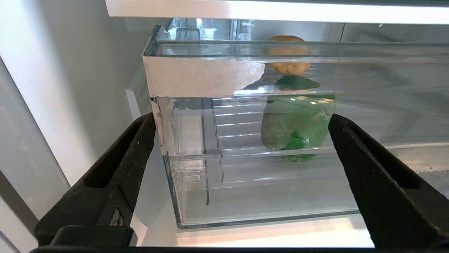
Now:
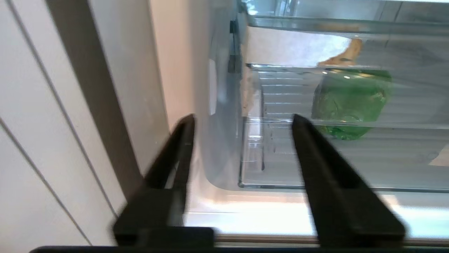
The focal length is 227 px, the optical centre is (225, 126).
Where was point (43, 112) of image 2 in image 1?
out of view
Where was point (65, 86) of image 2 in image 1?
out of view
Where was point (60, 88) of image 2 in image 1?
out of view
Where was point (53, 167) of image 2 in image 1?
out of view
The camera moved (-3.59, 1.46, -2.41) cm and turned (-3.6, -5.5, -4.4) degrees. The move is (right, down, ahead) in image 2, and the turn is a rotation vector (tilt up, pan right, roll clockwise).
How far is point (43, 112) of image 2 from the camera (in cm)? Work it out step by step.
Same point in image 1: out of view, so can't triangulate
Depth ≈ 15.7 cm
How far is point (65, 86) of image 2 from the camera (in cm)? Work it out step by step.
Same point in image 1: out of view, so can't triangulate
Depth ≈ 14.9 cm
